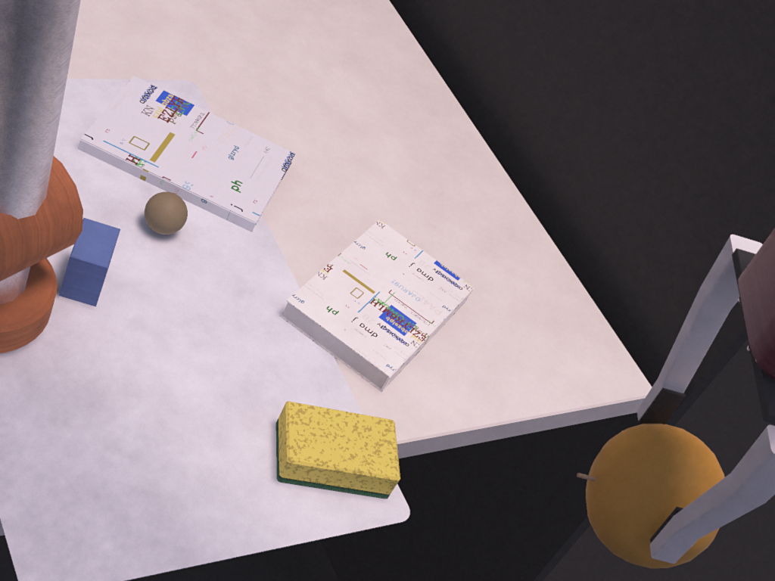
Prompt: depth of the sponge near [337, 450]
Measure in millimeters.
Response: about 1034 millimeters

Prompt: depth of the ball near [166, 212]
Measure in millimeters.
Response: about 1148 millimeters

Prompt: depth of the book near [377, 304]
Measure in millimeters.
Response: about 1184 millimeters

Prompt: depth of the spot at [391, 298]
Measure in millimeters.
Response: about 1197 millimeters

Prompt: depth of the spot at [205, 405]
Measure in millimeters.
Response: about 1055 millimeters

Prompt: depth of the spot at [25, 335]
Measure in millimeters.
Response: about 1013 millimeters

